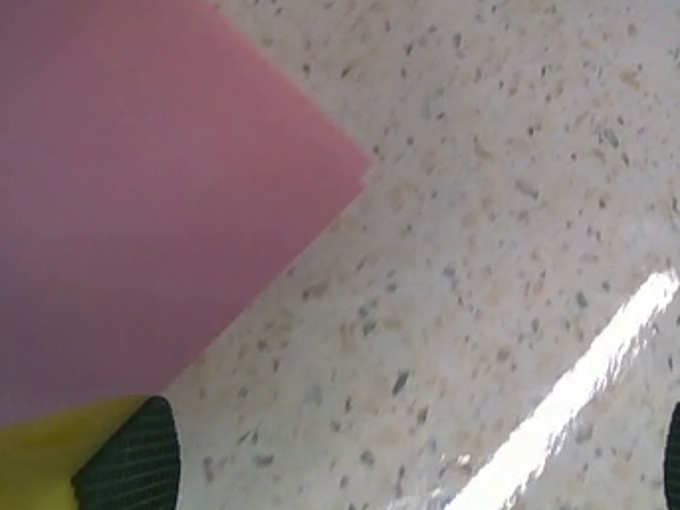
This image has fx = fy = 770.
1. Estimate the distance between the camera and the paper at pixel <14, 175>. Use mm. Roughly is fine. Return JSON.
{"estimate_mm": 164}
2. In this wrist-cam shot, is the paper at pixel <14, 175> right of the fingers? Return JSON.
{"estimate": false}
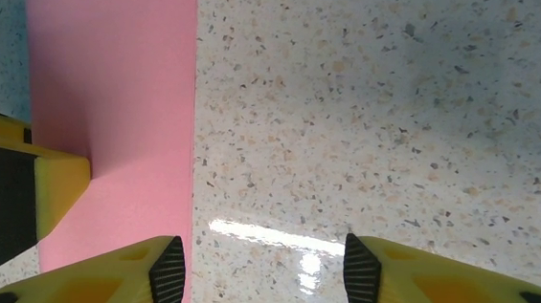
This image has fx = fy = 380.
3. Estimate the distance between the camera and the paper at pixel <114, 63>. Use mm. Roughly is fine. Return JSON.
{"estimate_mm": 182}
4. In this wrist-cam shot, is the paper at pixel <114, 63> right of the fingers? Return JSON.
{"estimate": false}
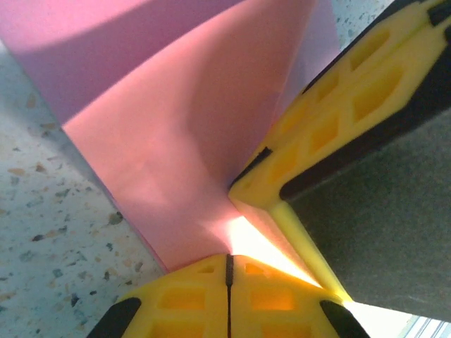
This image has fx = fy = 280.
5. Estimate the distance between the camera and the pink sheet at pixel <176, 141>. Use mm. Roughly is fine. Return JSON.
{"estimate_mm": 76}
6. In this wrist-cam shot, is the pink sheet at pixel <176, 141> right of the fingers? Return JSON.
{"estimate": false}
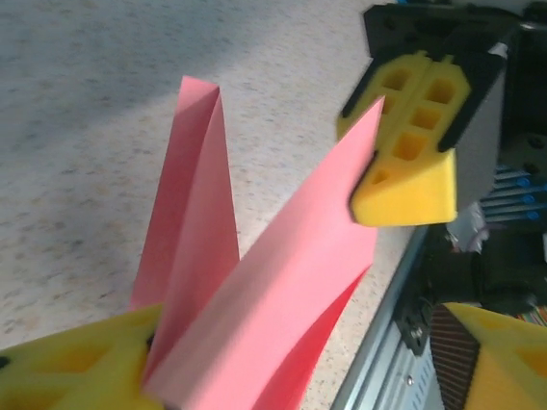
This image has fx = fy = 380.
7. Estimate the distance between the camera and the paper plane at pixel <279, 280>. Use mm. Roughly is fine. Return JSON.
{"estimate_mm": 97}
